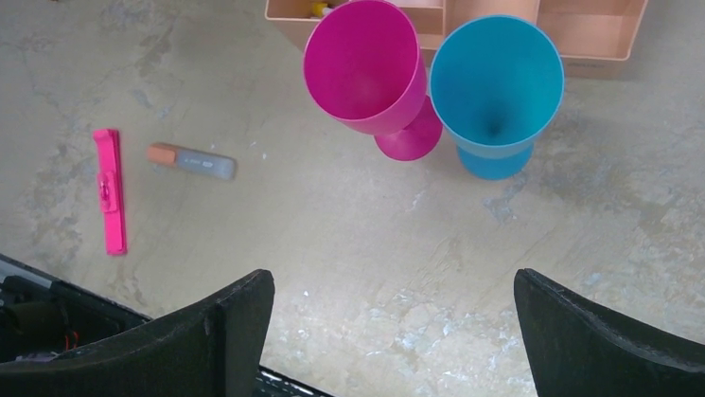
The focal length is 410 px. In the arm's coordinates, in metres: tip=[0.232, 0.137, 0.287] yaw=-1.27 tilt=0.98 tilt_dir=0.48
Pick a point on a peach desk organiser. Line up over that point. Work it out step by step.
Peach desk organiser: pixel (589, 26)
Going straight down, the gripper lands at: (464, 264)
Error right in the image: about 0.123 m
Error up in the image: about 0.232 m
Image right, in the arm's axes = (cos(yaw), sin(yaw)) = (cos(-1.27), sin(-1.27)) = (0.296, -0.955)
Image up, in the arm's axes = (-sin(yaw), cos(yaw)) = (0.955, 0.296)
Move = error right * image right + error up * image up = 0.123 * (0.296, -0.955) + 0.232 * (0.955, 0.296) = (0.258, -0.049) m
New position = tip + move = (0.232, 0.137) + (0.258, -0.049) = (0.490, 0.088) m
Distance to move = sqrt(0.258^2 + (-0.049)^2) = 0.263 m
Lined up before the move (within 0.02 m)? 0.263 >= 0.02, so no
